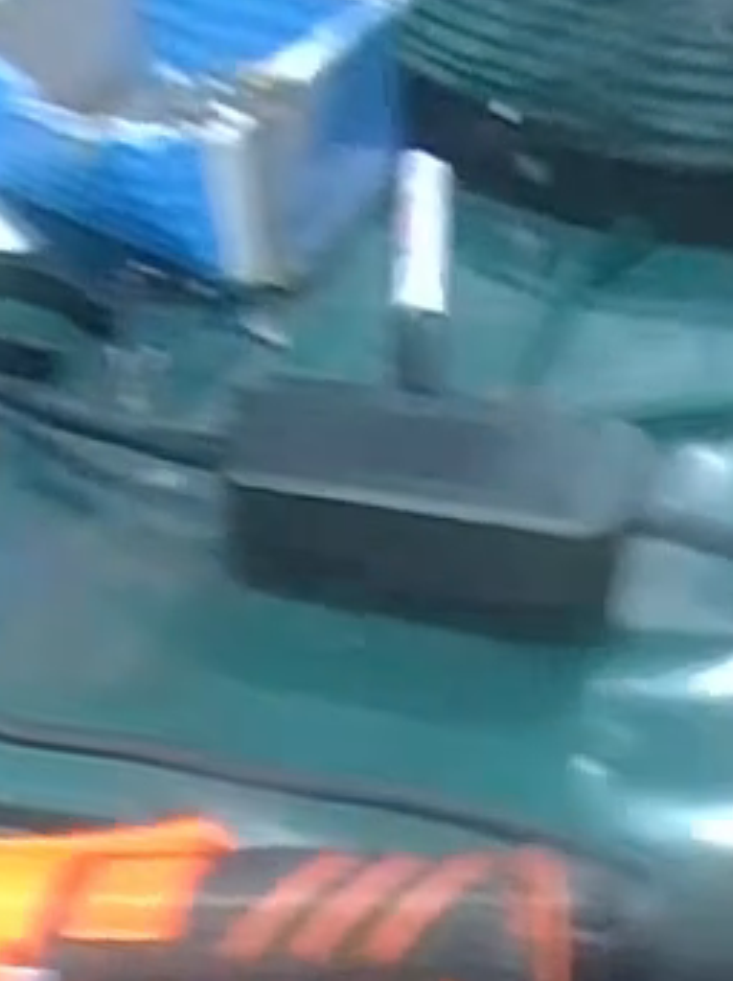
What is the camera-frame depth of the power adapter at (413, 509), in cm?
47.1
